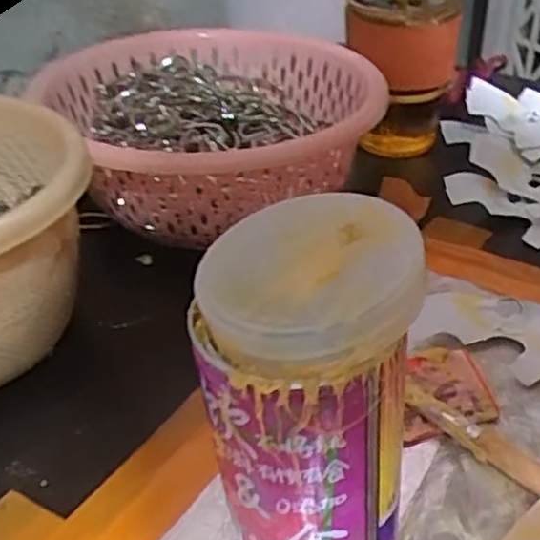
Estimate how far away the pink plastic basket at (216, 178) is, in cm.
49.3
